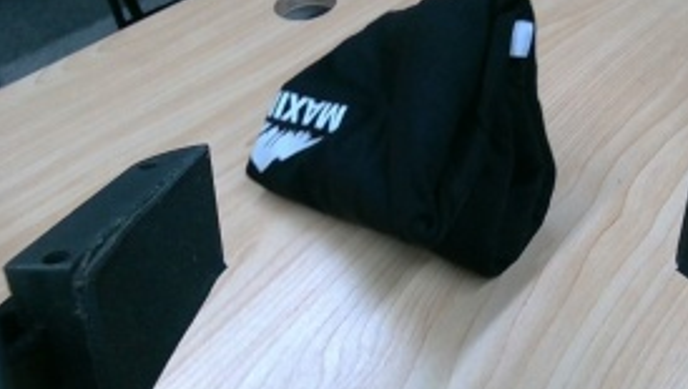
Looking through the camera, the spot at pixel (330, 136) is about 269 mm away.
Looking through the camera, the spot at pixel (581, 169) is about 286 mm away.
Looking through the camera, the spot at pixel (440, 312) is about 248 mm away.
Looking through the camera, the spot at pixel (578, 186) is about 279 mm away.
